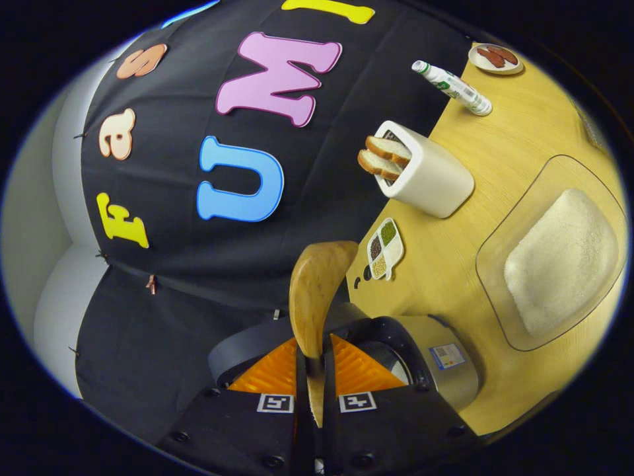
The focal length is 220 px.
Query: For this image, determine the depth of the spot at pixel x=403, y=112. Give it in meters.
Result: 0.508 m from the camera.
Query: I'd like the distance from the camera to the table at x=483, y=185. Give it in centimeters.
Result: Maybe 30.9 cm.
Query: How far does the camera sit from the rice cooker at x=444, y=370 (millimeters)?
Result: It's 179 mm away.
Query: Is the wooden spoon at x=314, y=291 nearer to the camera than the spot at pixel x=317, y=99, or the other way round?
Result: The wooden spoon at x=314, y=291 sits closer.
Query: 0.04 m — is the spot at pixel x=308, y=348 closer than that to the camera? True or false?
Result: False
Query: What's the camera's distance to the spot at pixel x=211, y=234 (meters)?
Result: Depth: 0.713 m.
